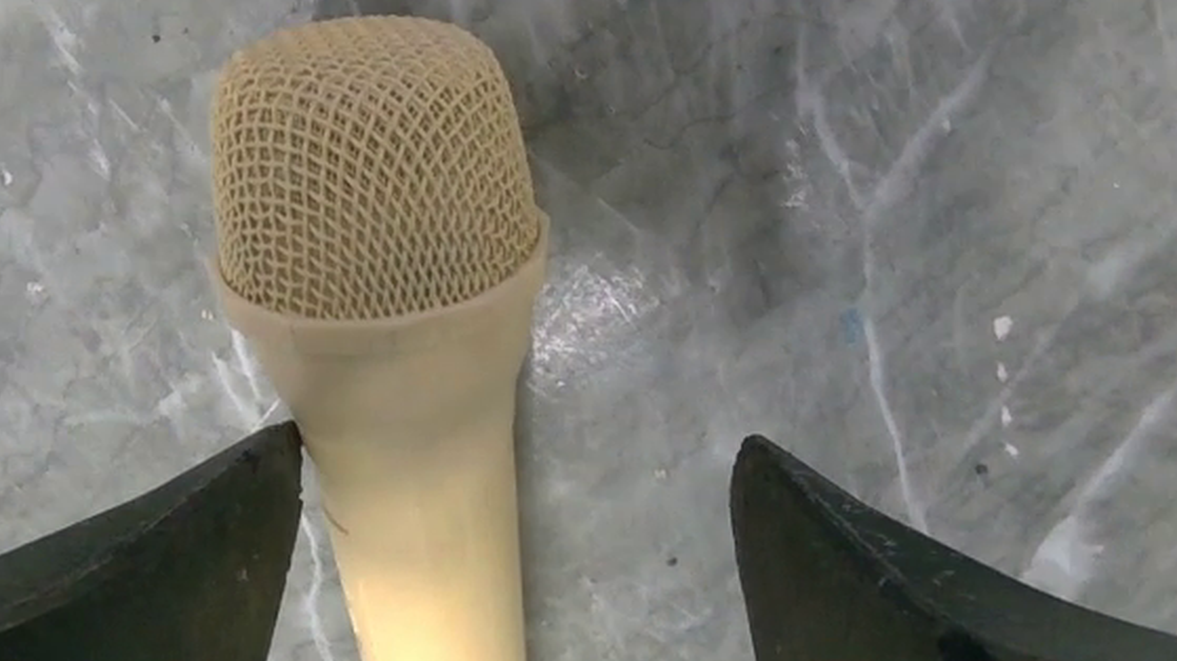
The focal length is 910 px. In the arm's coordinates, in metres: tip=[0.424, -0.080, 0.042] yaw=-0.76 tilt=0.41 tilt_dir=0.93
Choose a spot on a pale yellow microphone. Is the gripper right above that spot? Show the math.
Pale yellow microphone: pixel (380, 222)
Spot straight below the gripper: (520, 430)
Gap right in the picture ~ -0.015 m
Gap up in the picture ~ 0.045 m
Picture right, in the arm's axes = (cos(yaw), sin(yaw)) = (cos(-0.76), sin(-0.76)) = (0.725, -0.689)
Picture up, in the arm's axes = (-sin(yaw), cos(yaw)) = (0.689, 0.725)
Move = gap right * picture right + gap up * picture up = -0.015 * (0.725, -0.689) + 0.045 * (0.689, 0.725) = (0.020, 0.043) m
Goal = tip + move = (0.424, -0.080) + (0.020, 0.043) = (0.444, -0.037) m
Distance to move = sqrt(0.020**2 + 0.043**2) = 0.047 m
Lined up (within 0.02 m)? 0.047 >= 0.02, so no
